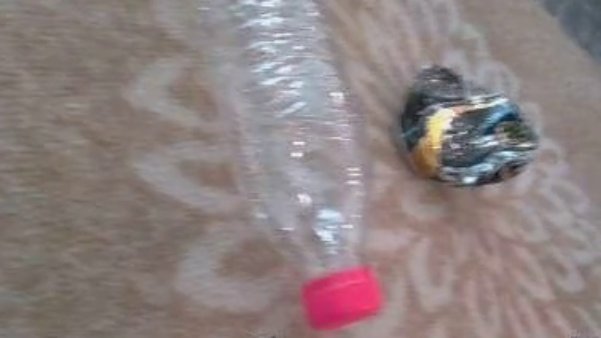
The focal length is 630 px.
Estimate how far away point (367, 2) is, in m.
0.449
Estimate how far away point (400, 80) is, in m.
0.435
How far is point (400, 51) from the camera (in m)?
0.453
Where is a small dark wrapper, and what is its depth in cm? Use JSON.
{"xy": [464, 133], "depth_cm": 40.0}
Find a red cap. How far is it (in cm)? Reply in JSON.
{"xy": [341, 295], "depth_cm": 24.4}
